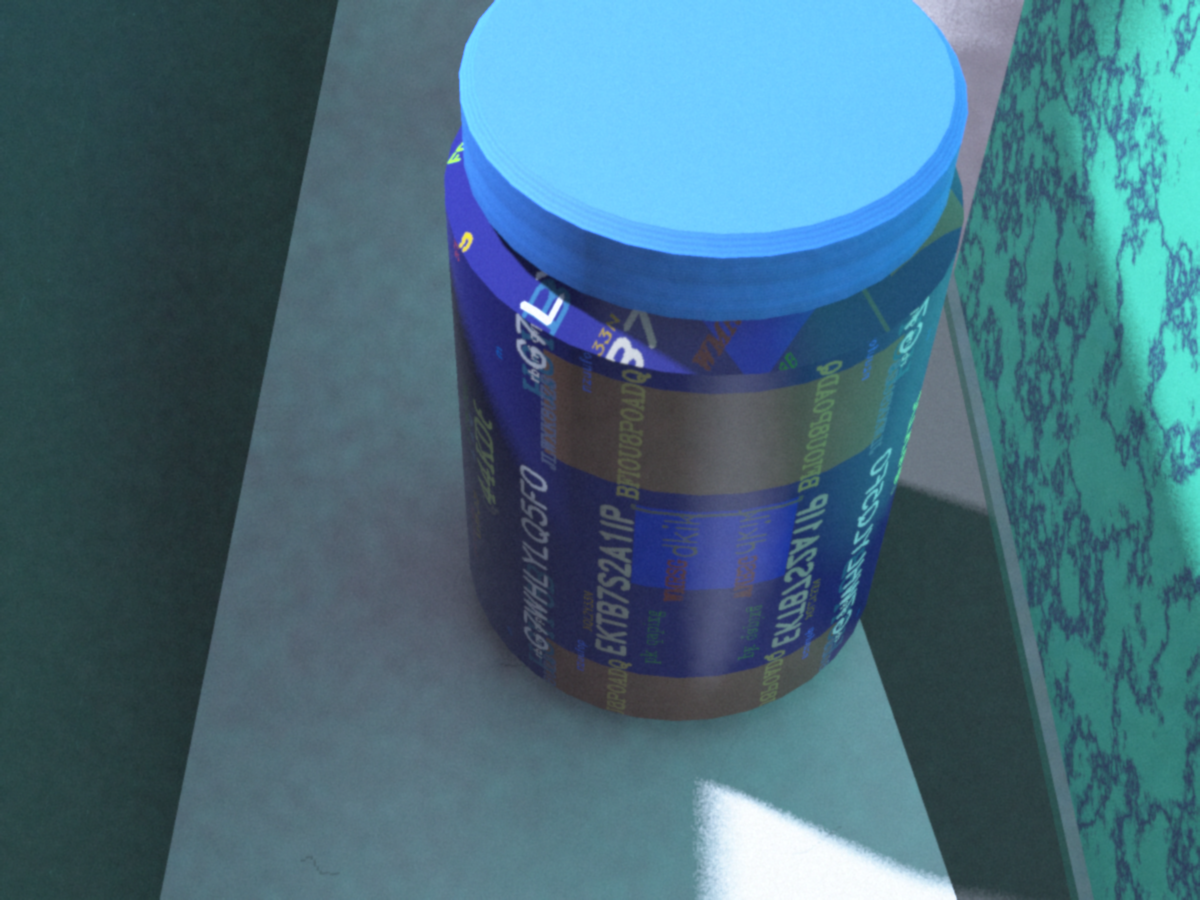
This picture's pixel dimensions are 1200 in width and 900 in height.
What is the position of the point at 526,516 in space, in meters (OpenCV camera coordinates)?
(-0.011, 0.010, 0.253)

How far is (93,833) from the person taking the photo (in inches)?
9.02

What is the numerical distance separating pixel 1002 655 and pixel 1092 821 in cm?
86.7

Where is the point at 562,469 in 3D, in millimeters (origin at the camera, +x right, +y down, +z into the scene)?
(-5, 3, 238)

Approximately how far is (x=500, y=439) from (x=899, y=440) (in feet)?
0.19

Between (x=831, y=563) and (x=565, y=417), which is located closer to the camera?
(x=565, y=417)

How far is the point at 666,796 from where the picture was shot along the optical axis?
0.917 feet

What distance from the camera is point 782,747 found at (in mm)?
286

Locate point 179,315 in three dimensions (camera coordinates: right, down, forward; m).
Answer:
(-0.066, -0.021, 0.267)

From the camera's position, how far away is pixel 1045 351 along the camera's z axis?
1.20 metres

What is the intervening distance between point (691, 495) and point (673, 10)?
0.07m

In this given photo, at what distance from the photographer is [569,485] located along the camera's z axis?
239mm

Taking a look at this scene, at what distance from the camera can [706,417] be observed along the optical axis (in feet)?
0.72

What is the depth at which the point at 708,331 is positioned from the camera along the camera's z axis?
0.21 meters

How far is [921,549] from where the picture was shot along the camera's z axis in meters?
0.31

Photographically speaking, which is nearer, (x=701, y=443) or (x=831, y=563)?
(x=701, y=443)

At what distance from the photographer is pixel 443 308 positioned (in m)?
0.35

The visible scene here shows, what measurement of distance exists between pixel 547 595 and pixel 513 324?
0.06m

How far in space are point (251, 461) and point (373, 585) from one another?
3.8 centimetres

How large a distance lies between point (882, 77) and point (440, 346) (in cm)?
14.2
